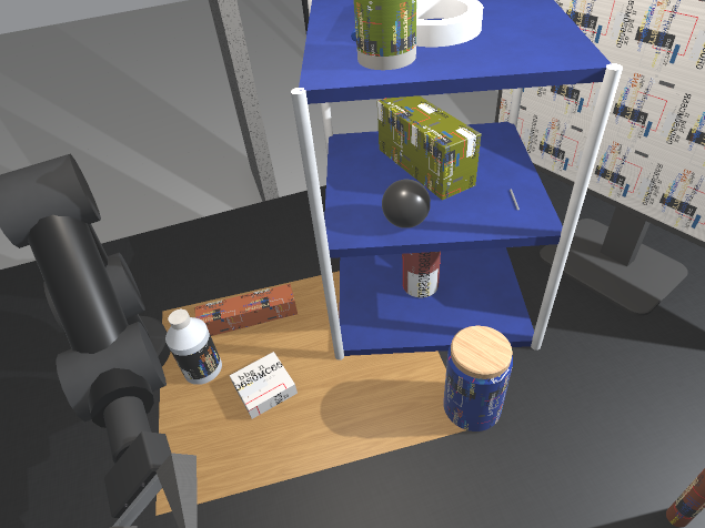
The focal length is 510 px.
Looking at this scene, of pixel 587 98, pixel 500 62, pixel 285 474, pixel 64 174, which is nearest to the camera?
pixel 500 62

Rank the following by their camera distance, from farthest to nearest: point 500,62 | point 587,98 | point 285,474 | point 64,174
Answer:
point 587,98 > point 285,474 > point 64,174 > point 500,62

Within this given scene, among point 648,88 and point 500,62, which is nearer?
point 500,62

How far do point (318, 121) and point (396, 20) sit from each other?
2264 mm

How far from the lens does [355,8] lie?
53.8 cm

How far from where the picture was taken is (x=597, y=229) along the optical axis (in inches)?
40.65

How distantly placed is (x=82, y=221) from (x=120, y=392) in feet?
0.796

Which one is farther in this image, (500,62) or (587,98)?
(587,98)

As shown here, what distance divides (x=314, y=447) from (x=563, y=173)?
654 mm

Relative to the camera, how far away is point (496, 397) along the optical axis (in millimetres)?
692

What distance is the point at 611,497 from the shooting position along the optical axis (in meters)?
0.673

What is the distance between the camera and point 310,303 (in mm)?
960

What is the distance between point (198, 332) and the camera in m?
0.793

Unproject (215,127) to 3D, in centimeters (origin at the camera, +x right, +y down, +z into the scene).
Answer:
(-73.5, -73.8, 276.3)

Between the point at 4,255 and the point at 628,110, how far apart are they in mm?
2283

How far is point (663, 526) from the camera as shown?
2.114 feet

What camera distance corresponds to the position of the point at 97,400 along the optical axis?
642 mm

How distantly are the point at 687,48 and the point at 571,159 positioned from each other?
25.8 cm

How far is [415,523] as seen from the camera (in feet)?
2.195

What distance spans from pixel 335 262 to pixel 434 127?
1.266 feet

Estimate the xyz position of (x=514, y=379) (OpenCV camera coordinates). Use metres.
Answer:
(0.256, 0.183, 0.810)

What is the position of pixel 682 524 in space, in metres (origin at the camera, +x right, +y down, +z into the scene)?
(0.407, 0.321, 0.634)

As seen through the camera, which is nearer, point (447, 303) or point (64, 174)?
point (64, 174)
